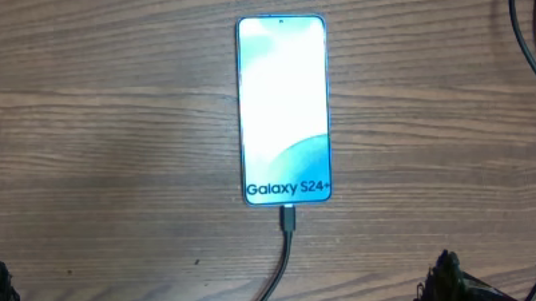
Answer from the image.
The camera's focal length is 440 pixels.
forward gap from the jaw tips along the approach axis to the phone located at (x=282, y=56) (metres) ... 0.283
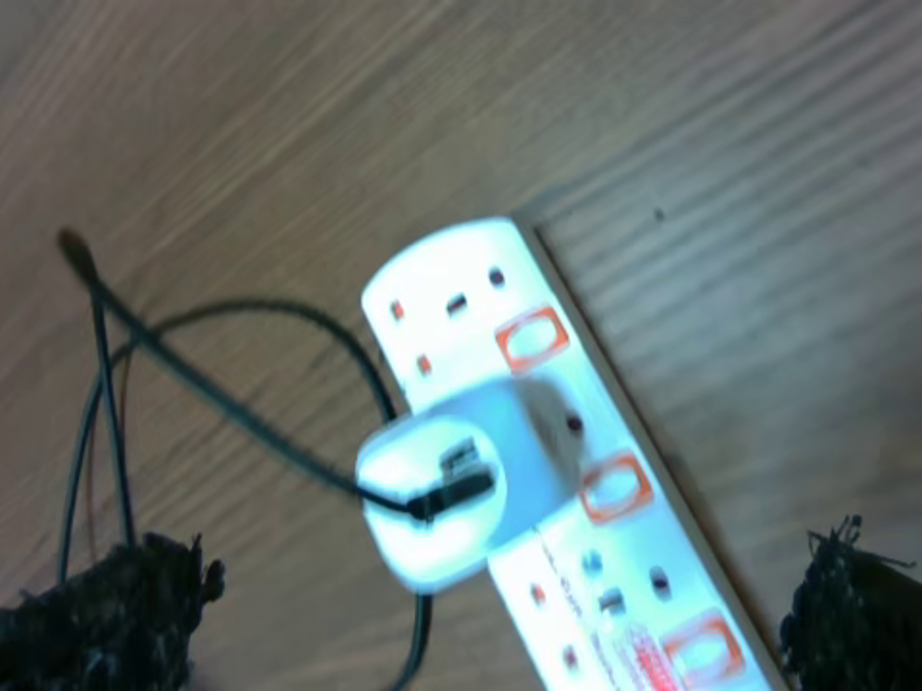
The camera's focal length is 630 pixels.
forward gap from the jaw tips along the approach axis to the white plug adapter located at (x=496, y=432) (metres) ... 0.075
